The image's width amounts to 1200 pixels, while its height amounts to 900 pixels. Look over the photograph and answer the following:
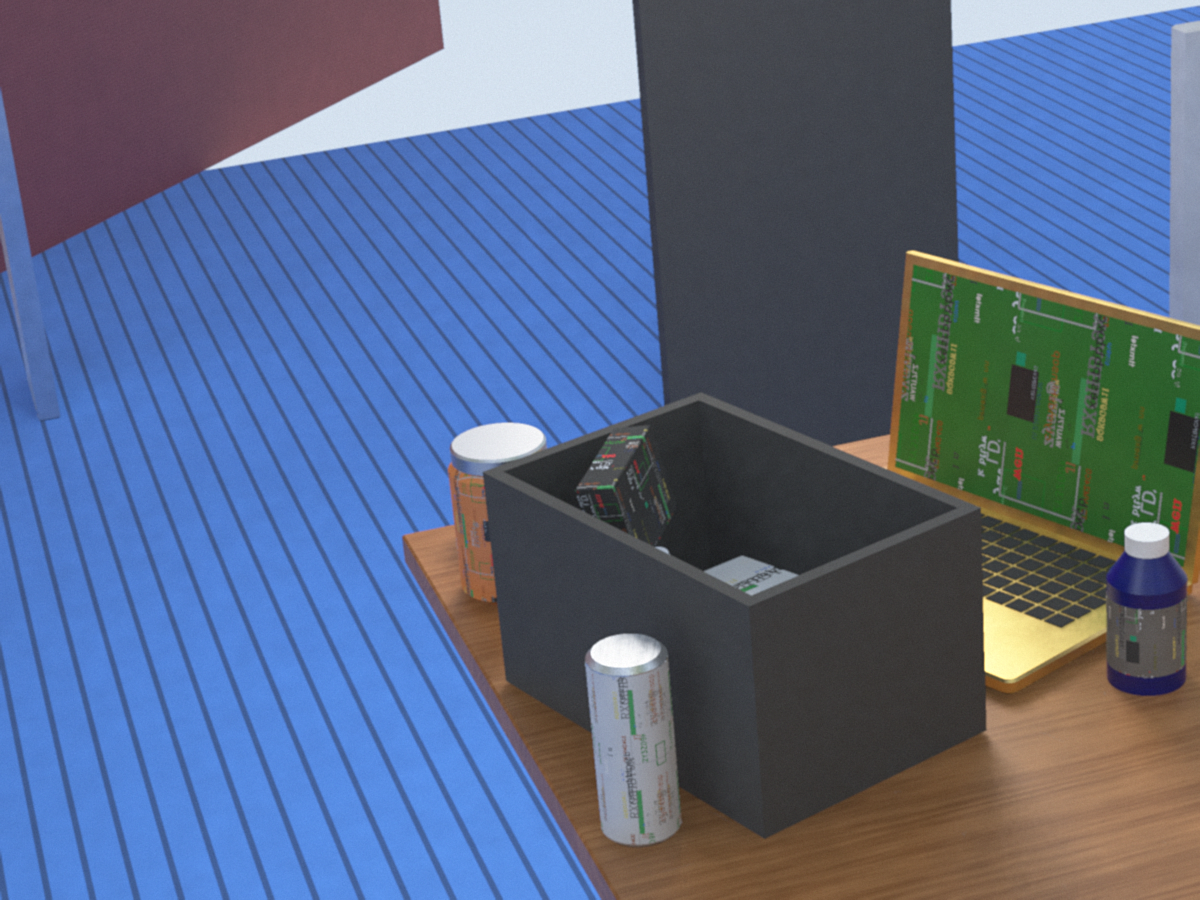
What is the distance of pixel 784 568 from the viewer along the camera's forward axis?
1.852 m

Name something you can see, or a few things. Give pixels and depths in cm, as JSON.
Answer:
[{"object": "laptop", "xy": [1046, 445], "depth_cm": 197.1}, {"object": "bottle", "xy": [1146, 615], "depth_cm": 173.5}]

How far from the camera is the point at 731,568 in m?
1.837

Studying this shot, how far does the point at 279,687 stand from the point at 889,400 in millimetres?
1182

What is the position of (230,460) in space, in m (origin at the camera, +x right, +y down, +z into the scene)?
(-0.674, 0.019, 4.562)

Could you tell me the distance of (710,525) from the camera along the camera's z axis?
6.286ft

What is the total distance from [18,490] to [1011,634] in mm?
3008

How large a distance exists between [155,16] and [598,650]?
4.746 metres

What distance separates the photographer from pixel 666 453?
187.3cm

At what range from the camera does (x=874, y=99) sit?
4040mm

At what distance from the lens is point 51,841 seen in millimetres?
3388

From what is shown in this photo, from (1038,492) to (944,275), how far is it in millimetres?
193

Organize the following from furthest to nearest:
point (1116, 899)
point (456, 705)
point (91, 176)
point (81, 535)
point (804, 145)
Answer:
point (91, 176), point (81, 535), point (804, 145), point (456, 705), point (1116, 899)

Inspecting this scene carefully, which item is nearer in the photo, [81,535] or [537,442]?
[537,442]

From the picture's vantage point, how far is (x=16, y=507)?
4446 millimetres

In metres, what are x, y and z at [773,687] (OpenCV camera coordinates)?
(0.111, 0.151, 1.593)

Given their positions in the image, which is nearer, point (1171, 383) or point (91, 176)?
point (1171, 383)

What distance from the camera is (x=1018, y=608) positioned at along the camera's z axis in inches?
73.39
